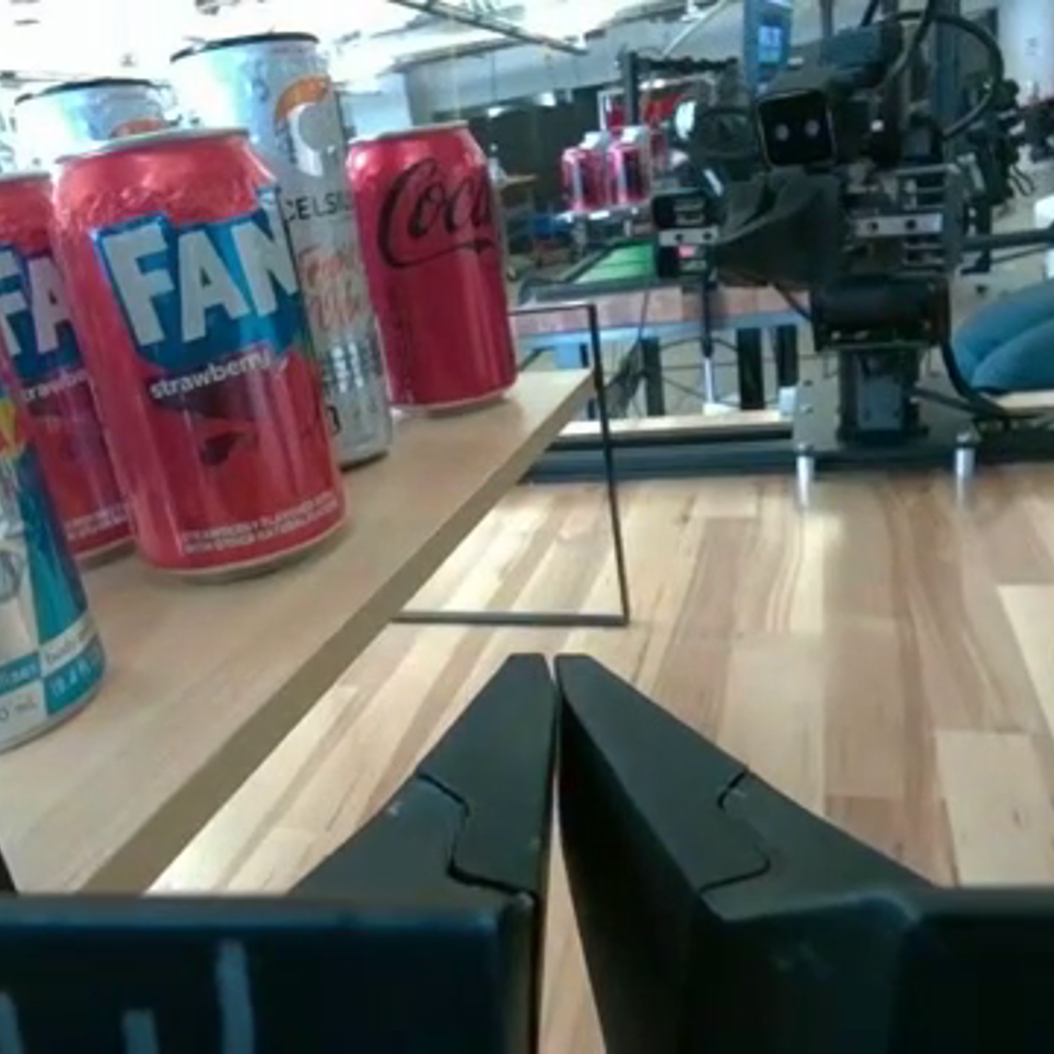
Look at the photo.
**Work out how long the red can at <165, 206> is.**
116 millimeters.

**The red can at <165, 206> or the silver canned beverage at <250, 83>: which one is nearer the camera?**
The red can.

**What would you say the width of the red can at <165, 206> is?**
58 millimeters.

